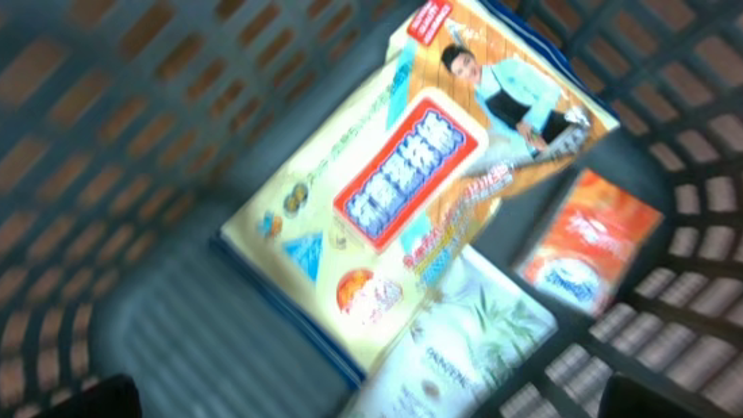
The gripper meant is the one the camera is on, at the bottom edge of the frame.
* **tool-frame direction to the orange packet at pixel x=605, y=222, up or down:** down
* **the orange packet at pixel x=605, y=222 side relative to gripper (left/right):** right
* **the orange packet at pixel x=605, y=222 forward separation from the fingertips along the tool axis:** 165 millimeters
